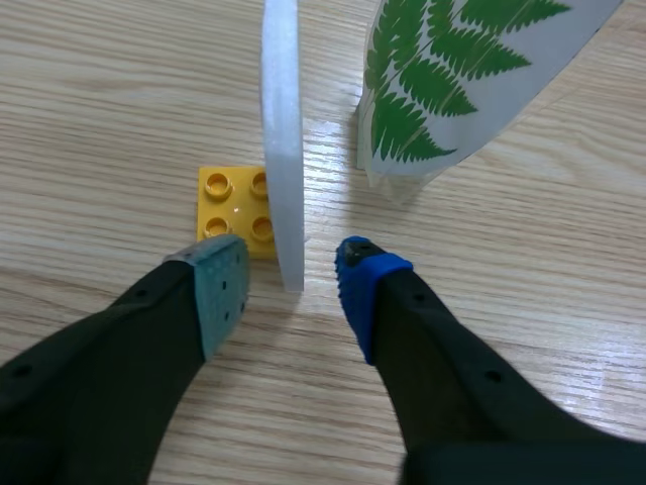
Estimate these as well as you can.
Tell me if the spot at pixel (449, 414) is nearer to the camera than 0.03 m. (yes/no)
No.

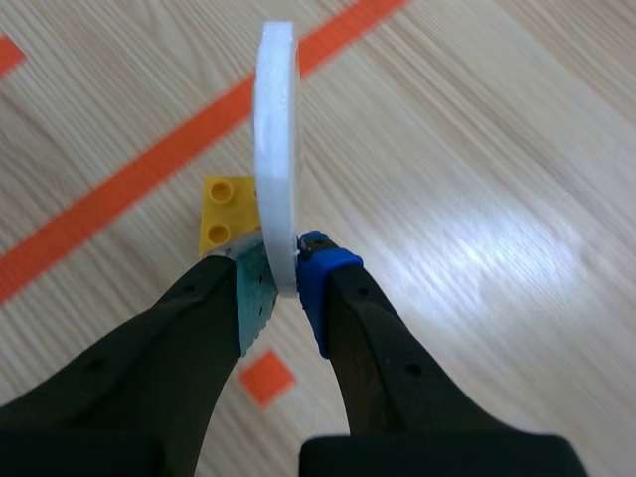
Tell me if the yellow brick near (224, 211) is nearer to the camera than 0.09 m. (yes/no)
No.

